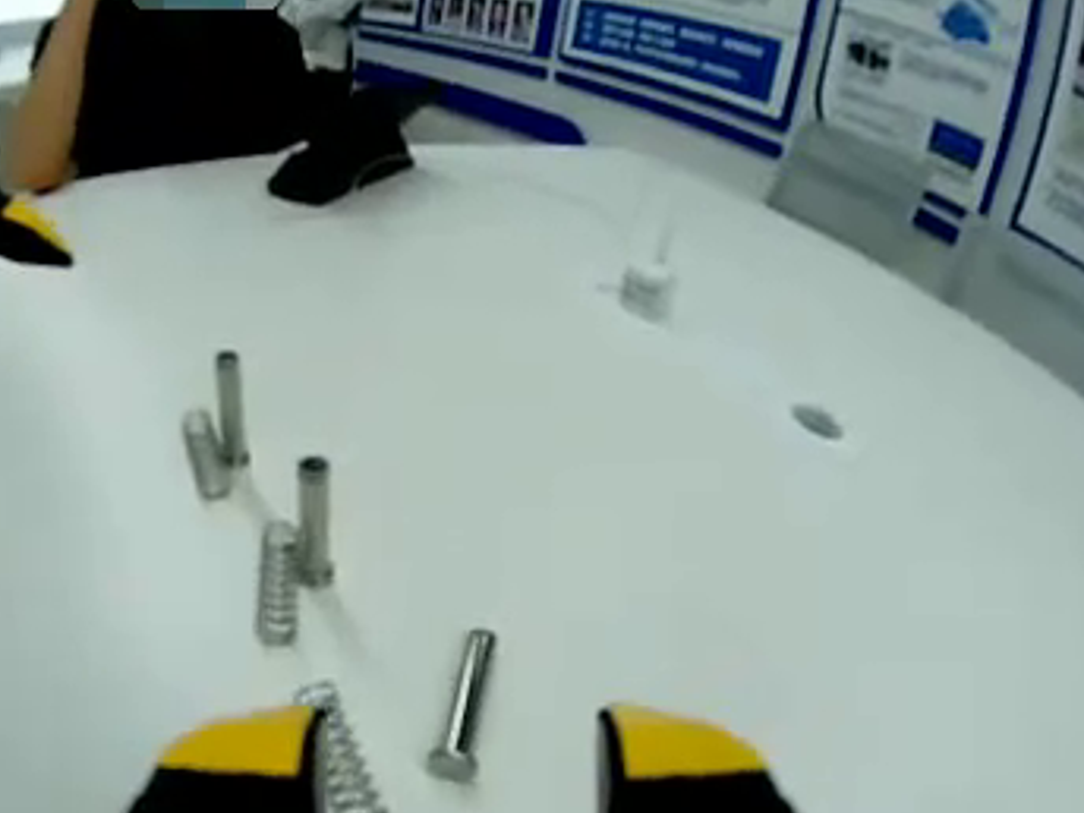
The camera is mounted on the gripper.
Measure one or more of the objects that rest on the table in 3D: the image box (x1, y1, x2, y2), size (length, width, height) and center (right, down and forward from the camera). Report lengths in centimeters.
metal pin: [296, 457, 334, 586], [1.3, 1.0, 5.6], [-8.3, 4.5, 23.4] cm

